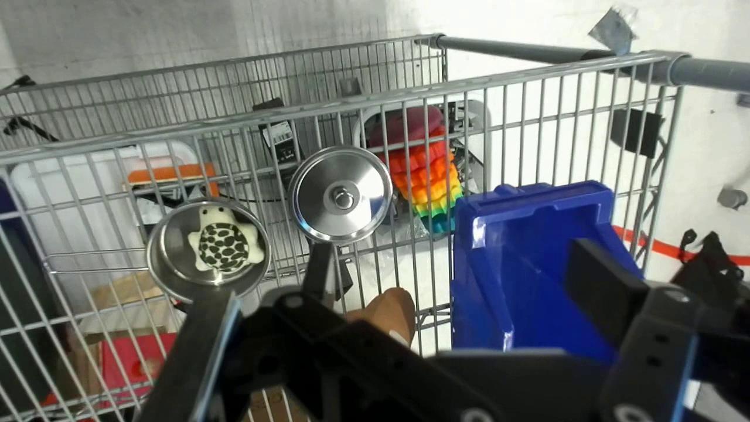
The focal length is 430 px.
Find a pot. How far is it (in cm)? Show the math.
Pixel: (170, 252)
Opposite edges: (146, 256), (268, 241)
Apparent span = √((268 - 146)² + (256 - 241)²) = 123 px
True span ≈ 10.1 cm
Distance from the camera = focal length · true span / apparent span = 430 · 10.1 / 123 = 35.3 cm
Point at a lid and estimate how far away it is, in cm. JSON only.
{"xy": [340, 196], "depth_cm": 40.7}
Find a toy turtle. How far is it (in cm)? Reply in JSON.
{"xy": [224, 243], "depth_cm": 36.1}
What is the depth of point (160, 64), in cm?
91.1
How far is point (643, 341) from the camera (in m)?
0.09
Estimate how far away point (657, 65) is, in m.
0.42
